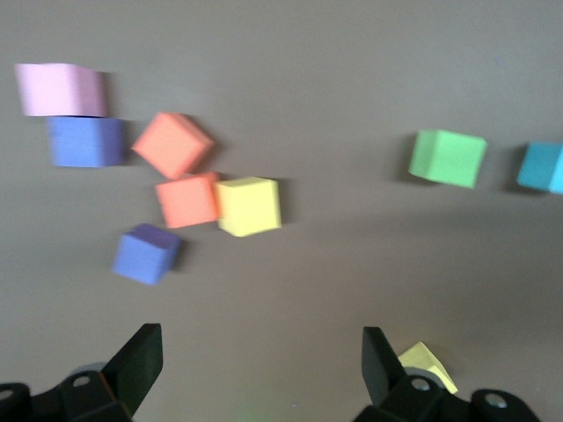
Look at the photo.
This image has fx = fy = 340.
Input: How wide is the green block located at [446, 157], for grasping purposes?
A. 6.1 centimeters
B. 10.0 centimeters
C. 3.7 centimeters
Output: A
Input: Hey, how wide's the orange block located at [188, 200]?
A. 3.9 centimeters
B. 13.5 centimeters
C. 7.2 centimeters
Output: C
Input: I'd like to know the distance between the pink block located at [54, 88] and the orange block located at [188, 200].
A. 43.6 centimeters
B. 4.8 centimeters
C. 10.1 centimeters
D. 20.9 centimeters
Output: D
Input: Work out how far the yellow block located at [249, 200] is from the camera's viewpoint.
A. 146.7 centimeters
B. 271.7 centimeters
C. 79.2 centimeters
D. 42.8 centimeters
Output: D
Input: What size is the green block located at [446, 157] along its longest edge?
A. 8.7 centimeters
B. 4.3 centimeters
C. 2.1 centimeters
Output: A
